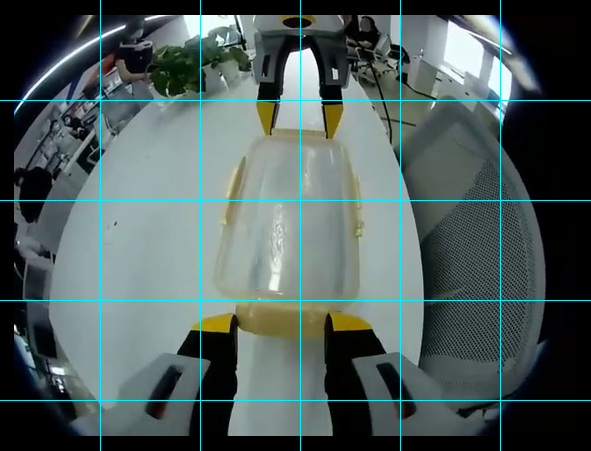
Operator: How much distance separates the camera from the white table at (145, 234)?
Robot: The depth is 26.6cm.
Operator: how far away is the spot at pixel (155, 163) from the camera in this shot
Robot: Roughly 36.0cm from the viewpoint.
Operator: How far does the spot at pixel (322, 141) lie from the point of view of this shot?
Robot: 19.7cm, roughly.
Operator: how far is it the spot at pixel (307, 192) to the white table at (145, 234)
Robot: That's roughly 29.5cm.
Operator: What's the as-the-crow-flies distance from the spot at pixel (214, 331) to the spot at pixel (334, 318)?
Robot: They're about 6.7cm apart.
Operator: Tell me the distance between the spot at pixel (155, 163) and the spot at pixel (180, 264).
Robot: ~30.6cm
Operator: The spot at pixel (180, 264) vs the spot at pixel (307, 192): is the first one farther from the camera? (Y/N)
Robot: Y
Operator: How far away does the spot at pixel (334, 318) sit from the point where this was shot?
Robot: It's about 9.8cm away.
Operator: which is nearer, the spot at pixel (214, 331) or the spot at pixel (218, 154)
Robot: The spot at pixel (214, 331), I think.
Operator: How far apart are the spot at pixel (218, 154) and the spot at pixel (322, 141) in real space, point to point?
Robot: Roughly 23.2cm in a straight line.
